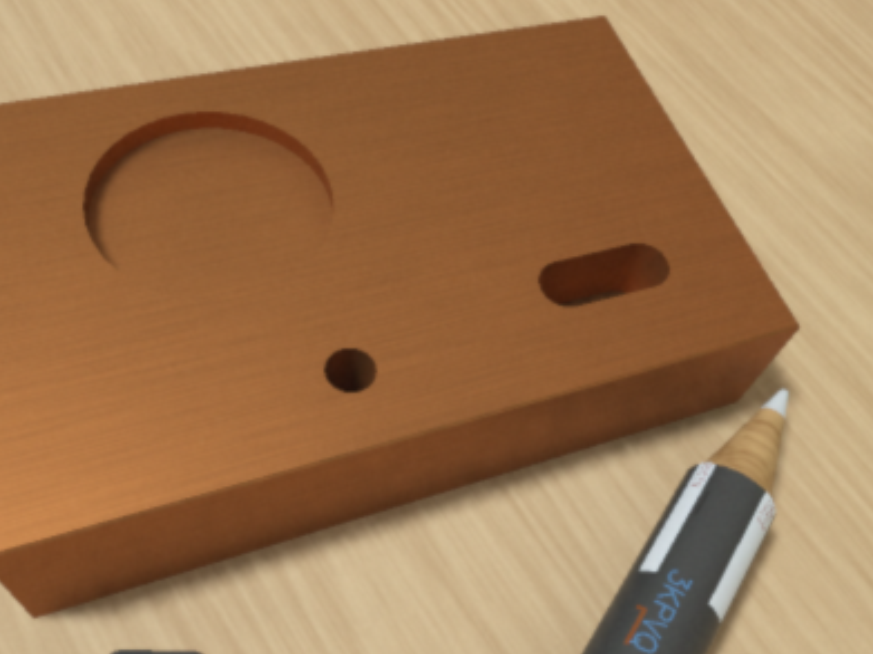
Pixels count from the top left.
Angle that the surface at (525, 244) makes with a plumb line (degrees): 90°
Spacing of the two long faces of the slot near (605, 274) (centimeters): 1 centimetre
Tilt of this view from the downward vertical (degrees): 34°
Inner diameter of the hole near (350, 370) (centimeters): 1 centimetre
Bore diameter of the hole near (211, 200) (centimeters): 4 centimetres
